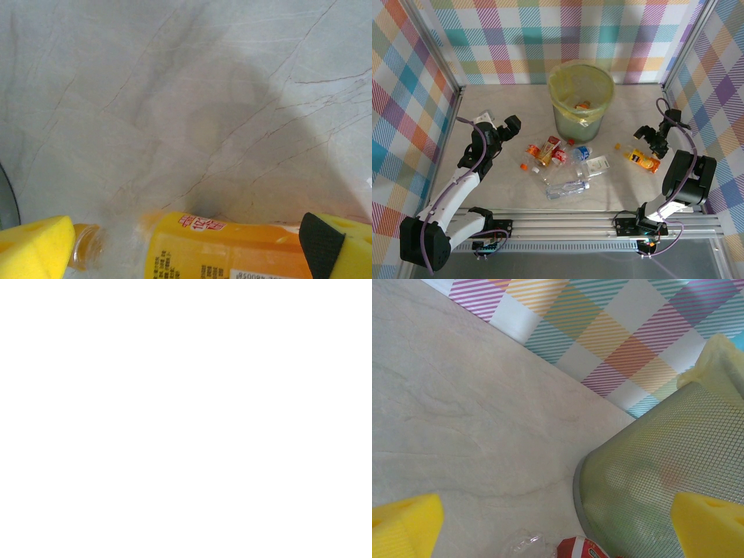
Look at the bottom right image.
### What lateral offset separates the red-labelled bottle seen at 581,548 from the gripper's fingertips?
1.2 inches right

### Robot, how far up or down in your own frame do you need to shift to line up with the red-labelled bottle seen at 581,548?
7.3 inches down

